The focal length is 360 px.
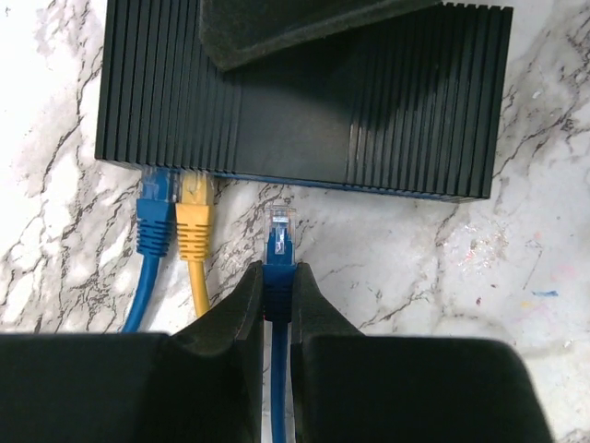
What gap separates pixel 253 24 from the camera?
0.10 m

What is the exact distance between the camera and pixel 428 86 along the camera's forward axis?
4.81 inches

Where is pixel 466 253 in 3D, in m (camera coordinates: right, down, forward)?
(0.070, 0.011, 0.151)

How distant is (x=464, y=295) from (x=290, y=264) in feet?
0.25

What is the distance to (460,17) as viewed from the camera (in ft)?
0.39

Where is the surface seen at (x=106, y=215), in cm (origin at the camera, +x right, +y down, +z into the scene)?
(-8.3, -0.5, 15.5)

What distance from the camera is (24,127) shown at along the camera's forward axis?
0.509ft

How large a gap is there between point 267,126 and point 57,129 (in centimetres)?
9.9

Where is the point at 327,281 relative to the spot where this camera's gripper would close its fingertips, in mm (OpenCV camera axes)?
(19, 4, 4)

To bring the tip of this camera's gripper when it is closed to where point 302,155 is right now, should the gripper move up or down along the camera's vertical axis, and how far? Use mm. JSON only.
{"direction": "up", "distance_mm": 43}

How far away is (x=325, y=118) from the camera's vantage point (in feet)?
0.41

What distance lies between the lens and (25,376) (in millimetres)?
32

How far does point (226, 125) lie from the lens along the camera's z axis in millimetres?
125

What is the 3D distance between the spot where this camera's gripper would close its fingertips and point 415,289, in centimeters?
5.7

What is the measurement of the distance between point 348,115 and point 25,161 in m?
0.14

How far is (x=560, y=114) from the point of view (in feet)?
0.48

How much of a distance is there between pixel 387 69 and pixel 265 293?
0.279 ft

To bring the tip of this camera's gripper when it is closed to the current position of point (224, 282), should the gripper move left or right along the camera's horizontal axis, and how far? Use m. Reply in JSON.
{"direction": "left", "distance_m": 0.025}

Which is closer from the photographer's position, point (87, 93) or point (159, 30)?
point (159, 30)

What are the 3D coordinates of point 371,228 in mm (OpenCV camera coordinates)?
(31, 1, 152)

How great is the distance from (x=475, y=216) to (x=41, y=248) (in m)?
0.19

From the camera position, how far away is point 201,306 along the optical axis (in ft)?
0.48

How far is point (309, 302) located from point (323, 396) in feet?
0.23

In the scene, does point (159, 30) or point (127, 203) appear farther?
point (127, 203)
